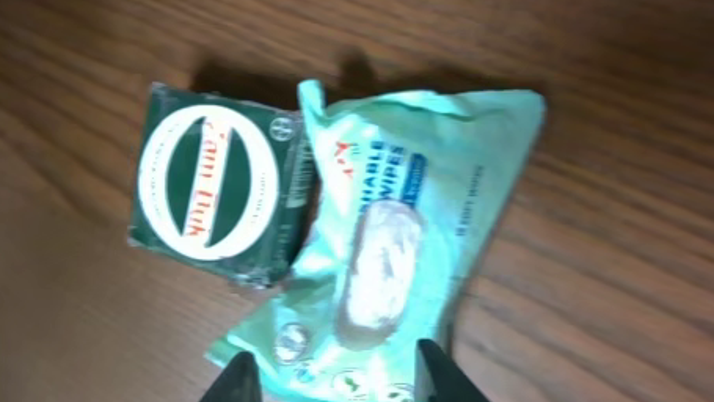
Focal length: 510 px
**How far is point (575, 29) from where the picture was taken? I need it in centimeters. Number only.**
16.8

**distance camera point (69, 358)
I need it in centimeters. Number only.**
23.4

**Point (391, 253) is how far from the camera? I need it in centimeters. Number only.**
15.2

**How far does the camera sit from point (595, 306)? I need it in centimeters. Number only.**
17.1

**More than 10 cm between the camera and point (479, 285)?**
Yes.

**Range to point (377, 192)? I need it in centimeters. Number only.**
15.0

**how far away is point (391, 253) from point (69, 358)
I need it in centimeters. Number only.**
18.0

